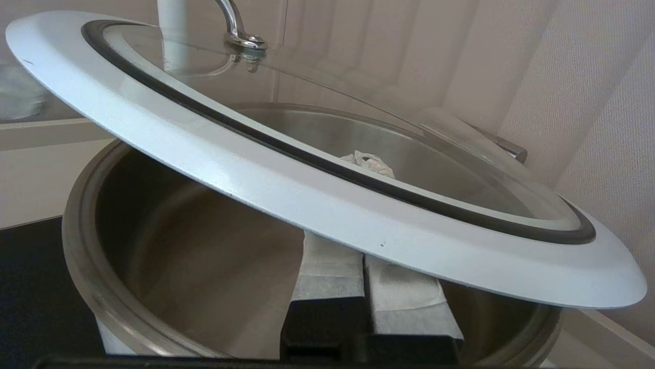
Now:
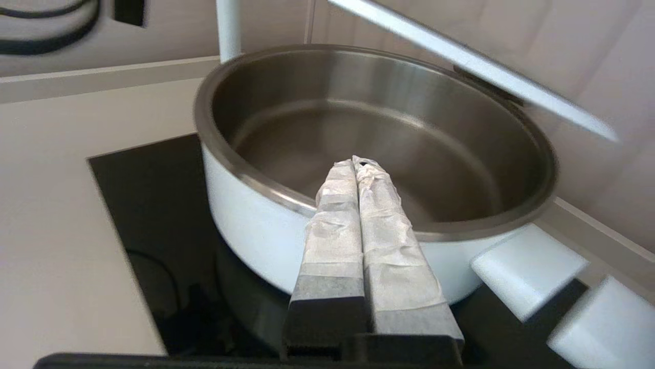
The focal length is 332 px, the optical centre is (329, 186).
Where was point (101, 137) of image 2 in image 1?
out of view
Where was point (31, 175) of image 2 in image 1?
out of view
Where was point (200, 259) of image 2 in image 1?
out of view
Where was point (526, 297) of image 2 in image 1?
out of view
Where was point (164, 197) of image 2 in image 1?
[38, 298]
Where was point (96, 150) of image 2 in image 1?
out of view
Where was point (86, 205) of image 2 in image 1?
out of view
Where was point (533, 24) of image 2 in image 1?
[507, 90]
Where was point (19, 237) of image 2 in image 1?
out of view
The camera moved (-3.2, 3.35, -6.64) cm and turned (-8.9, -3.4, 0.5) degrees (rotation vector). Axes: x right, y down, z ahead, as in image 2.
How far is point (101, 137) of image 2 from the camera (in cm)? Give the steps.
In image 1: out of view, so can't triangulate
Depth by eye ≈ 38.4 cm
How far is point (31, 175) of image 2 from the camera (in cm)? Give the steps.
In image 1: out of view, so can't triangulate
Depth by eye ≈ 32.3 cm
